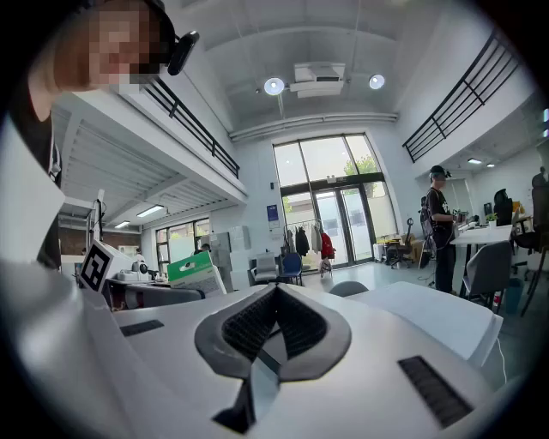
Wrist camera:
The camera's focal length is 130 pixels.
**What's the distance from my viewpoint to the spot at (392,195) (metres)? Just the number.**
3.255

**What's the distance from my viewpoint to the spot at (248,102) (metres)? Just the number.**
3.302

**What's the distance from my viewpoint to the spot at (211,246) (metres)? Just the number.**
3.353

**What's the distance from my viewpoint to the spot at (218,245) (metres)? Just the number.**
3.340

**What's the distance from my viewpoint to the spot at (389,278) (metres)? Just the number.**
2.037

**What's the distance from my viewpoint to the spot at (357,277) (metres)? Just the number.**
2.605

